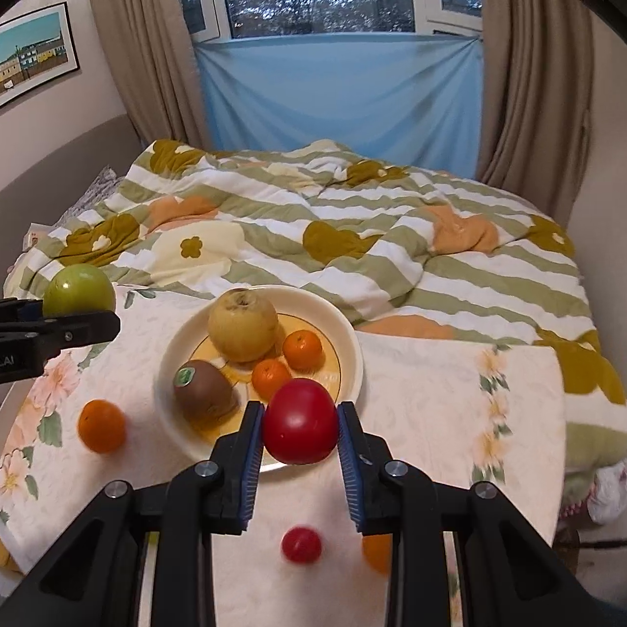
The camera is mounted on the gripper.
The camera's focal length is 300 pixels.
Q1. how wide the smooth red egg-shaped tomato located at [301, 420] is?
A1. 2.7 cm

Q2. How broad is the apple located at [242, 322]?
A2. 6.8 cm

Q3. What's the straight distance from the apple located at [242, 322] over to the cream oval ceramic dish located at [301, 309]?
A3. 8.1 cm

